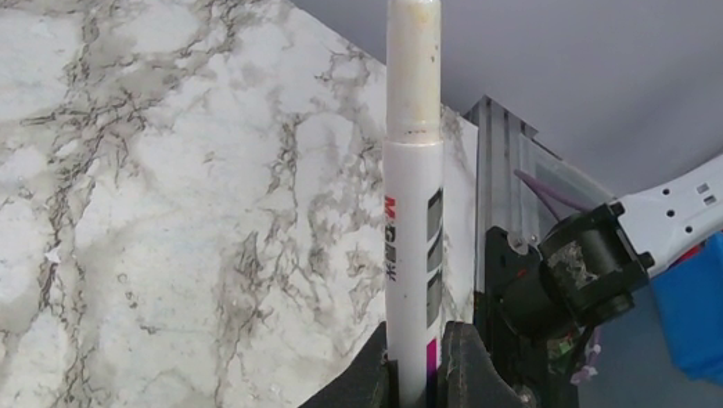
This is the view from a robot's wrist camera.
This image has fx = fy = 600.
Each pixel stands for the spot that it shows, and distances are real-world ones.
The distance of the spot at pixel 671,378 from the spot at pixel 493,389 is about 676 millimeters.
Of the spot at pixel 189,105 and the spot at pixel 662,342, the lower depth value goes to the spot at pixel 189,105.
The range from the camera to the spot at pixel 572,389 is 543 millimeters.
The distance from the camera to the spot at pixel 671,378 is 650 millimeters.
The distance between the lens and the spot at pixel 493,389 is 94 millimeters.
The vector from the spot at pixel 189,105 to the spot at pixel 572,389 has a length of 419 millimeters.
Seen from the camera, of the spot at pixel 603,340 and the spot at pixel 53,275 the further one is the spot at pixel 603,340.
